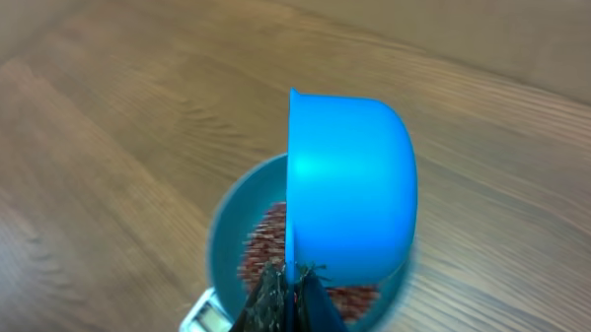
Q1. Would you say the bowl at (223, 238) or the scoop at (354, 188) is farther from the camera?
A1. the bowl

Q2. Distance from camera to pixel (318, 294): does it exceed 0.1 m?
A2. no

